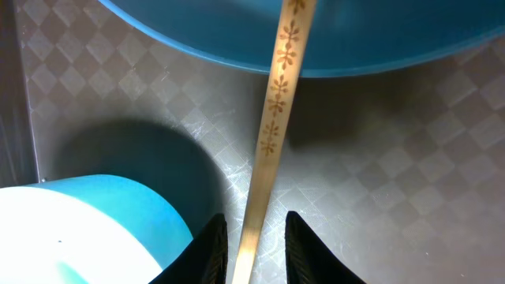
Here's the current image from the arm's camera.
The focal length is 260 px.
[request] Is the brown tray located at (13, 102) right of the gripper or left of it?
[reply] left
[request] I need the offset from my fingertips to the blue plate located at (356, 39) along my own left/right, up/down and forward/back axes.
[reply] 3.6 cm to the right, 6.6 cm up and 2.2 cm forward
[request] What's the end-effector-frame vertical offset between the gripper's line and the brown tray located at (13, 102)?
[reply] 3.2 cm up
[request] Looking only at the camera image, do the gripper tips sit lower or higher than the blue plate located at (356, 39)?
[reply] lower
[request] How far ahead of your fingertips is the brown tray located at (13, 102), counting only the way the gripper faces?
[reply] 6.4 cm
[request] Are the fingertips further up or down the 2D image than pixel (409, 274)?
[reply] up
